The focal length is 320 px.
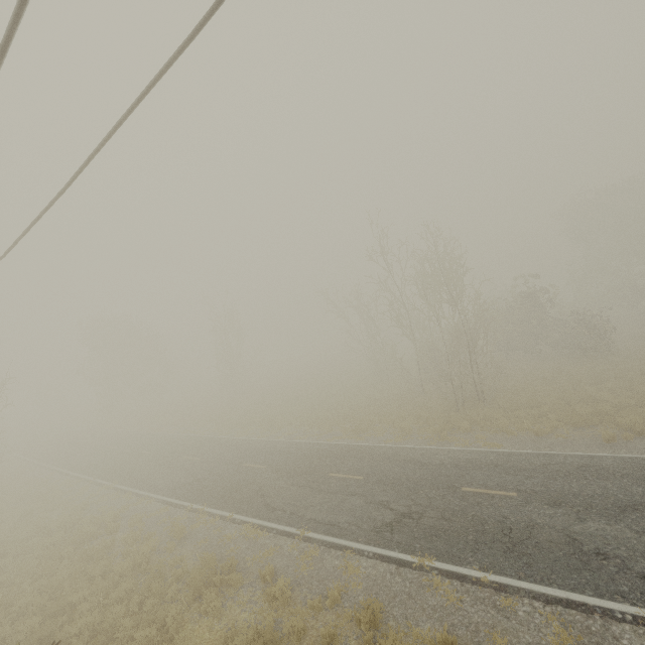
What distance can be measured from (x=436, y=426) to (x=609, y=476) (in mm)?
7702

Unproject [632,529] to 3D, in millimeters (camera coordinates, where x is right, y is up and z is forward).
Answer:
(8281, -5534, 8617)

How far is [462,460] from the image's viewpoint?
14.1 metres

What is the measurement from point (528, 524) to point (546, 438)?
6893mm

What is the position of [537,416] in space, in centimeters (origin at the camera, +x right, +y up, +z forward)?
(1162, -509, 1742)

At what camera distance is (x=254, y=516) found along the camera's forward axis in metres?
13.0

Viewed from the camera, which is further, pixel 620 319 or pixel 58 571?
pixel 620 319

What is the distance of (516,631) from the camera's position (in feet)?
22.8

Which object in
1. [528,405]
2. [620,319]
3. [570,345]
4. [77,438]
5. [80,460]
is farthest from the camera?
[620,319]

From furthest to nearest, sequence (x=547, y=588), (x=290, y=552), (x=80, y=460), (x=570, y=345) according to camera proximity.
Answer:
(x=570, y=345) → (x=80, y=460) → (x=290, y=552) → (x=547, y=588)

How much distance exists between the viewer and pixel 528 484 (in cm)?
1141

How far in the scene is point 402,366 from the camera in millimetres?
25594

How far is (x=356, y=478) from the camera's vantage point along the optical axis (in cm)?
1422

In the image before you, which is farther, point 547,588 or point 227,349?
point 227,349

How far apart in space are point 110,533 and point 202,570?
7068mm

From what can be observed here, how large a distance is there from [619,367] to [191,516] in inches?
1092

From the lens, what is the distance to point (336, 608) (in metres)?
8.37

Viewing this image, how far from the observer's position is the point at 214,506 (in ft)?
47.5

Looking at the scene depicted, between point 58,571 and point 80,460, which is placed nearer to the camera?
point 58,571
